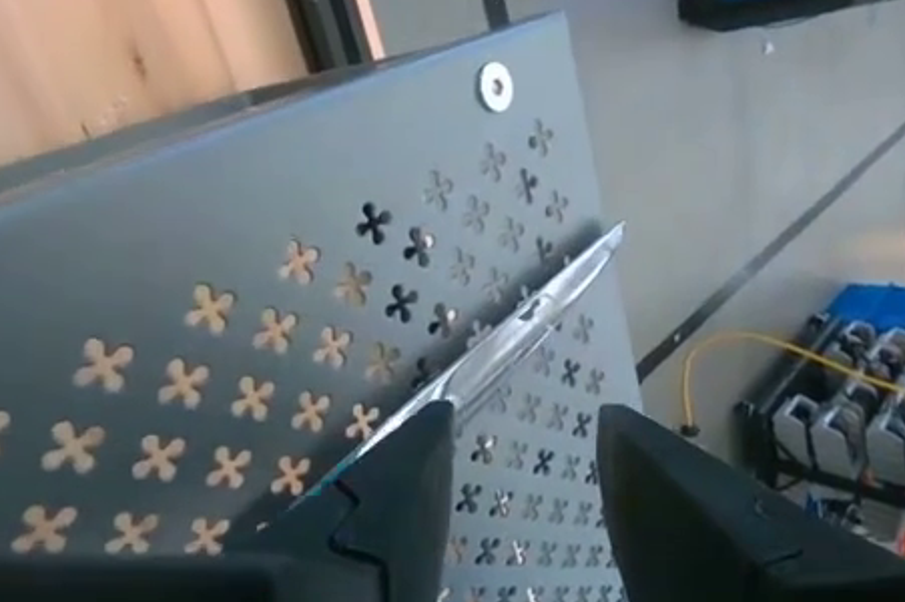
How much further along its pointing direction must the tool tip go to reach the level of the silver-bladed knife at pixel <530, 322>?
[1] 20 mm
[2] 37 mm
2
